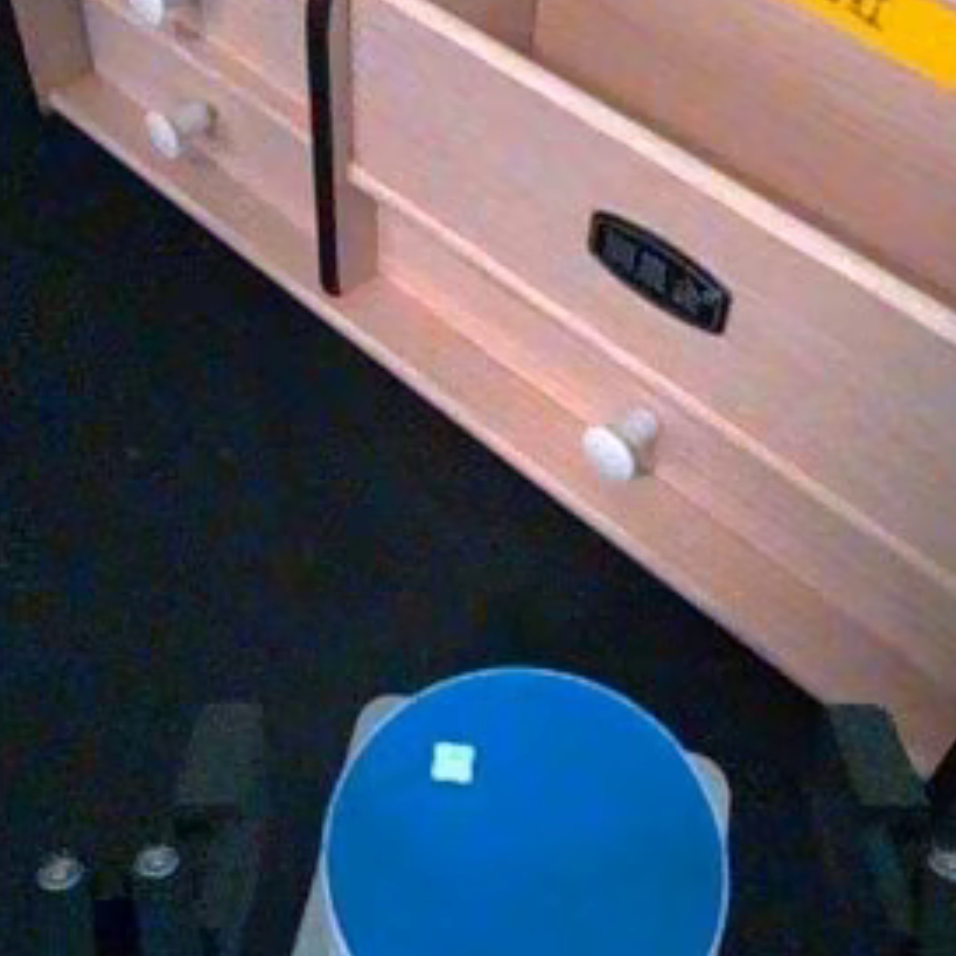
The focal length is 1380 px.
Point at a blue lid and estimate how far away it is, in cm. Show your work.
Pixel: (537, 887)
Endpoints: (328, 862), (720, 838)
Size in pixels = √((720 - 328)² + (862 - 838)²) = 393 px
Actual size ≈ 5.1 cm
Distance = focal length · actual size / size in pixels = 1380 · 5.1 / 393 = 17.9 cm
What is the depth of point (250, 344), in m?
0.313
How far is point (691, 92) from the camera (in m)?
0.290
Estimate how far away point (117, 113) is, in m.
0.356
